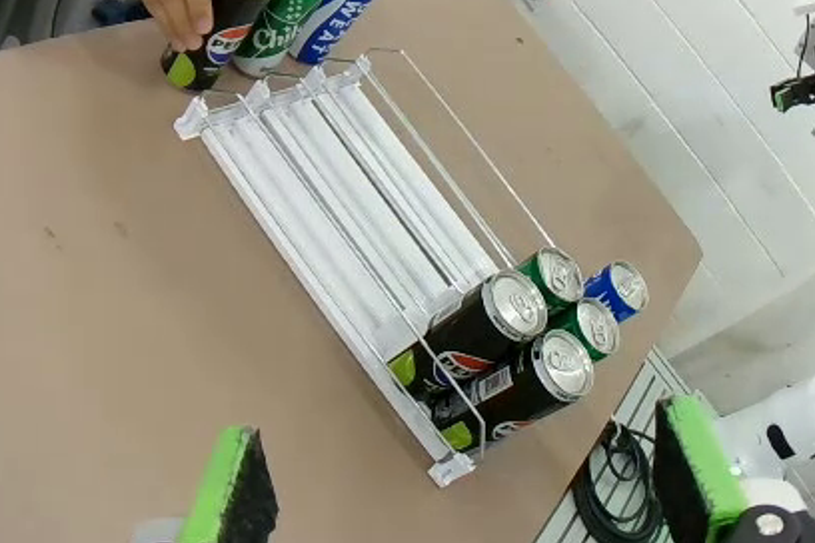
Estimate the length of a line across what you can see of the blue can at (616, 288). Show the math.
Real size: about 4.8 cm
Opposite edges: (601, 269), (634, 312)
Size in the image = sqrt((634 - 601)^2 + (312 - 269)^2) = 54 px
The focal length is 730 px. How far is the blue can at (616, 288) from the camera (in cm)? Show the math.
Depth = focal length * real size / size in the image = 730 * 4.8 / 54 = 64.9 cm
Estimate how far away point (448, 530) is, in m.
0.55
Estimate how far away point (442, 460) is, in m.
0.57
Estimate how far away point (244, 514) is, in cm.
12.5
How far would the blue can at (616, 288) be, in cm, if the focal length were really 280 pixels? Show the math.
Depth = focal length * real size / size in the image = 280 * 4.8 / 54 = 24.9 cm
